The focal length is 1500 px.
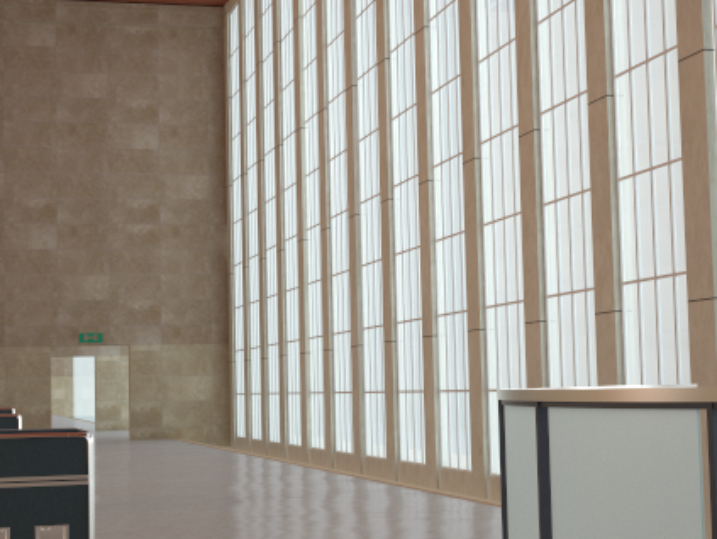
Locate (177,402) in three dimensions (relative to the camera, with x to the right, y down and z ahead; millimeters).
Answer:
(-7134, 5236, 59060)

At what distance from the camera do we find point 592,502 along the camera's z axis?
9552 mm

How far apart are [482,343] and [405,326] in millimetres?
5866

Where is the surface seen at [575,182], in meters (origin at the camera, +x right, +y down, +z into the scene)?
(3.75, -1.51, 25.92)

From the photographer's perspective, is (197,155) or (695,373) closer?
(695,373)

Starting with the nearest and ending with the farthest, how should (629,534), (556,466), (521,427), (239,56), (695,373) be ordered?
(629,534)
(556,466)
(521,427)
(695,373)
(239,56)

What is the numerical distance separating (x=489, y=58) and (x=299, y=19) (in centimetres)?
1777

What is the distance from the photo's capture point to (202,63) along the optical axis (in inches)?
2380

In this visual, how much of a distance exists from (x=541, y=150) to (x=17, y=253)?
114ft

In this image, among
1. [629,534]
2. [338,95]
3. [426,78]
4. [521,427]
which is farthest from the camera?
[338,95]

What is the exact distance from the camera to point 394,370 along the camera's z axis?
120 feet

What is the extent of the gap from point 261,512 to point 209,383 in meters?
37.4

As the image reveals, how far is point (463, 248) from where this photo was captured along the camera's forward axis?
1252 inches

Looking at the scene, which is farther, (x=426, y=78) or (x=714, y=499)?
(x=426, y=78)

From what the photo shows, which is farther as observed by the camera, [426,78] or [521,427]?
[426,78]

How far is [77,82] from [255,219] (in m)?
10.1

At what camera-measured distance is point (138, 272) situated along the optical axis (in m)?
59.1

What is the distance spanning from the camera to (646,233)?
23193 millimetres

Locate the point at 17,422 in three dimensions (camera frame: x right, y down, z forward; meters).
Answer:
(-5.24, 2.36, 23.08)

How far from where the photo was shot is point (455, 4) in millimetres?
32277

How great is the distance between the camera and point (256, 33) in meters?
53.8

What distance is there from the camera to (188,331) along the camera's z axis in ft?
195

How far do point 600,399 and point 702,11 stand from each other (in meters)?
13.1
